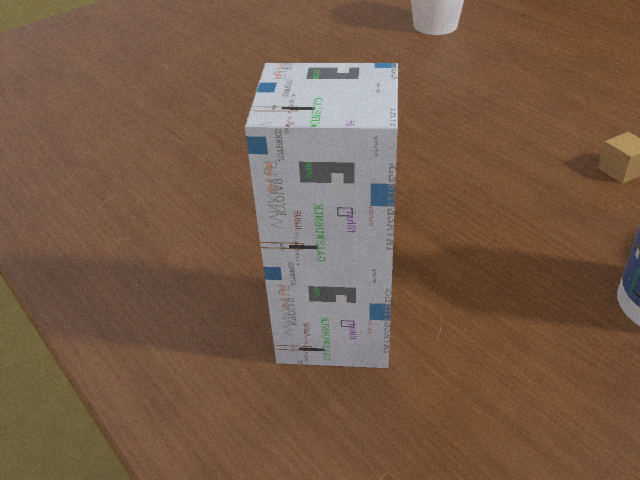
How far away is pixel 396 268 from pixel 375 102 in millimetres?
205

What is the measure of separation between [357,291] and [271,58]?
480 mm

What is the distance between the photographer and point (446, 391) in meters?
0.45

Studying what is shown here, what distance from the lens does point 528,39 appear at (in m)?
0.83

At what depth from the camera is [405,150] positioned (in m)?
0.66

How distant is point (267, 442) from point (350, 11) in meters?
0.66

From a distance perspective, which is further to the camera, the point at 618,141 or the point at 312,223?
the point at 618,141

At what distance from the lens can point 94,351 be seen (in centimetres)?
48.4

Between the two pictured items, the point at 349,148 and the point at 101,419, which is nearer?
the point at 349,148

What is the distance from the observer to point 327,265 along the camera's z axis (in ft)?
1.32

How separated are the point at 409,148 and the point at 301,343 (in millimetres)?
279

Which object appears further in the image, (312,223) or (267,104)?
(312,223)

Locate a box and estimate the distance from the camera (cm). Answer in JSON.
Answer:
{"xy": [326, 207], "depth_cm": 37.4}

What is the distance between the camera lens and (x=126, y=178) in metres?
0.64

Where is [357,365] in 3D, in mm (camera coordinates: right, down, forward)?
(25, 85, 462)

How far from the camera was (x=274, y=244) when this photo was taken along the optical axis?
396mm

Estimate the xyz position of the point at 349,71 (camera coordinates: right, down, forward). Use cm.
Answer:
(1.7, -9.5, 38.3)

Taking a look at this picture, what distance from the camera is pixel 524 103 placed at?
71.4 cm
